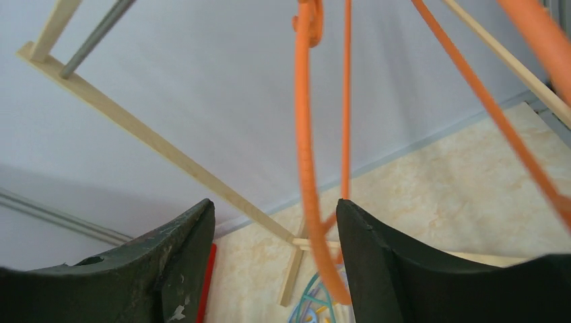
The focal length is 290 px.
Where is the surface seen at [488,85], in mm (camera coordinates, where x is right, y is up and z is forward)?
(398, 154, 565)

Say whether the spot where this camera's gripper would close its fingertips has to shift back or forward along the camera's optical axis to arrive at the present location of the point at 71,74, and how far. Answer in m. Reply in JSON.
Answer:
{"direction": "forward", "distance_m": 0.149}

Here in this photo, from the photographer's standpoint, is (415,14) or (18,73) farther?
(18,73)

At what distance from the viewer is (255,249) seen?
795 millimetres

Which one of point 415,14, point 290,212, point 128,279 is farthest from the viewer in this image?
point 290,212

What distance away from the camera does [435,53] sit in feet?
1.699

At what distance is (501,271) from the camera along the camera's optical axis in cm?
4.2

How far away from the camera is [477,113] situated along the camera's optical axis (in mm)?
600

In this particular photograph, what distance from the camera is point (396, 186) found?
63.1cm

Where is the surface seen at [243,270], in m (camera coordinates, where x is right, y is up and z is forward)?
(-0.114, -0.288, 0.783)

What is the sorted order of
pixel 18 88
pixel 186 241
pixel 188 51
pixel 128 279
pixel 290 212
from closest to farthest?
pixel 128 279 < pixel 186 241 < pixel 188 51 < pixel 18 88 < pixel 290 212

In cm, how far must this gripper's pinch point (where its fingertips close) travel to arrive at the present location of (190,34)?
44.0

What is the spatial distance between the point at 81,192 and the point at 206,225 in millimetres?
848

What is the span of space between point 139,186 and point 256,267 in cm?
38.2

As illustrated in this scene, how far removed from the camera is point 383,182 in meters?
0.657

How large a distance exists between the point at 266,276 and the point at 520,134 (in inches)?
24.10

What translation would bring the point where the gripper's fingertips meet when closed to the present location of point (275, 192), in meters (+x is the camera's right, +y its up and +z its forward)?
(-0.026, -0.059, 0.664)

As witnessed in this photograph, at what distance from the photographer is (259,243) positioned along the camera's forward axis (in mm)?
798

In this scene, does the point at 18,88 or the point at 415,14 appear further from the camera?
the point at 18,88

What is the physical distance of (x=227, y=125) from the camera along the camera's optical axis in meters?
0.636

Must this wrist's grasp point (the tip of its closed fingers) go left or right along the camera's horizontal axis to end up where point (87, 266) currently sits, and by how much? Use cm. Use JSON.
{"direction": "left", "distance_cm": 4.1}

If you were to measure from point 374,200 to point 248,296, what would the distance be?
38.7cm

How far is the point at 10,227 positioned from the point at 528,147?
47.19 inches

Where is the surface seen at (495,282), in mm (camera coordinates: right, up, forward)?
(32, -18, 44)

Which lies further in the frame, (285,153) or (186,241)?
(285,153)

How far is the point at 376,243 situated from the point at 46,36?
315mm

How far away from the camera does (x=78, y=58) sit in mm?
258
